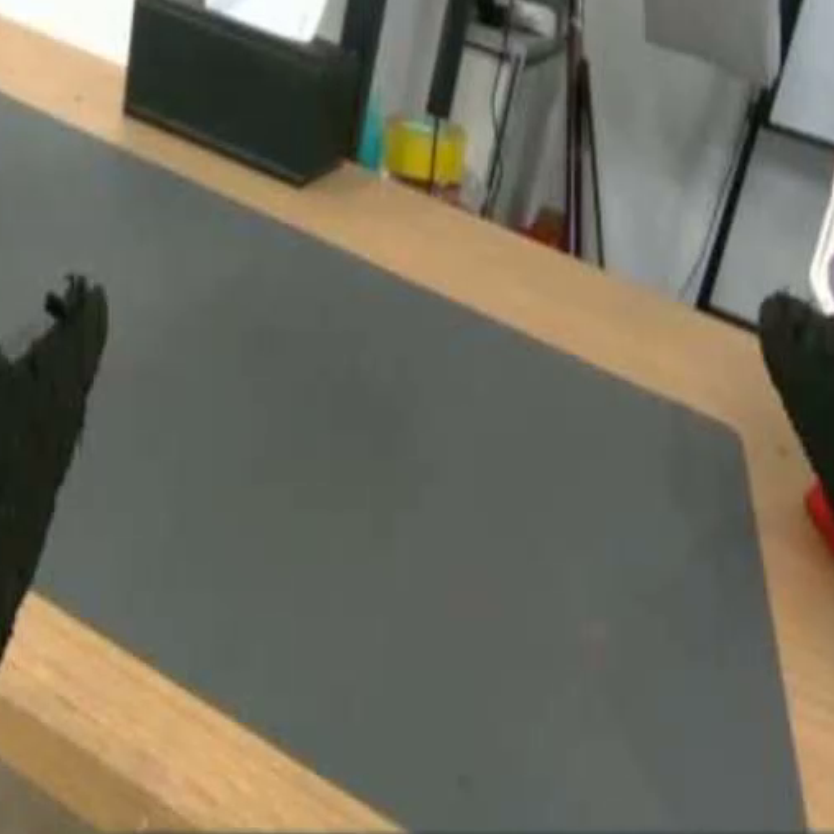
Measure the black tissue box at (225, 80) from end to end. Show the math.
Actual size ~ 24.1 cm
Endpoints: (130, 45), (354, 129)
Size in the image = sqrt((354 - 130)**2 + (129 - 45)**2) = 239 px
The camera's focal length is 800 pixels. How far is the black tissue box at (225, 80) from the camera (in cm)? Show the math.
Depth = focal length * actual size / size in the image = 800 * 24.1 / 239 = 80.7 cm
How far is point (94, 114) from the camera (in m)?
0.795
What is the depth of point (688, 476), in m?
0.505
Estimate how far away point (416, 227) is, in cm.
77.1
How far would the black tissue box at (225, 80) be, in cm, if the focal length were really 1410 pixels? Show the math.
Depth = focal length * actual size / size in the image = 1410 * 24.1 / 239 = 142.2 cm
